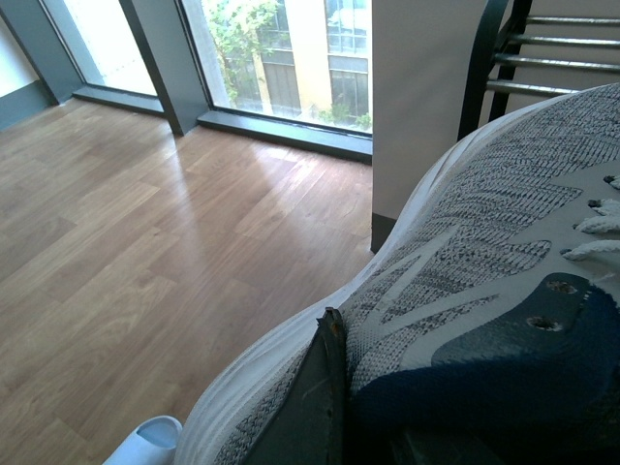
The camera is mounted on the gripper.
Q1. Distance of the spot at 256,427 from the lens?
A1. 90 mm.

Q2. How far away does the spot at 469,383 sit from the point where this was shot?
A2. 63 mm.

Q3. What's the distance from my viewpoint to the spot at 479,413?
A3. 64 mm.

